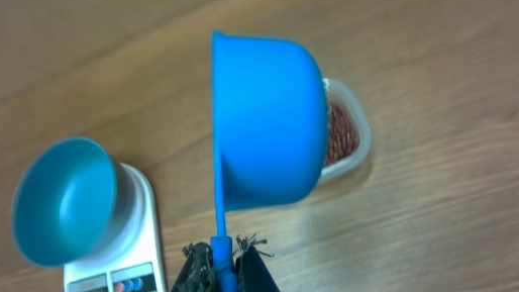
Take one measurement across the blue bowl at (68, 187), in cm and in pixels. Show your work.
Physical size ≈ 16.8 cm
Opposite edges: (38, 265), (90, 140)
Apparent size = √((90 − 38)² + (265 − 140)²) = 135 px
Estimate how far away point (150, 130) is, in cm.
54.1
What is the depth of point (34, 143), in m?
0.62
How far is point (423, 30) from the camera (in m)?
0.45
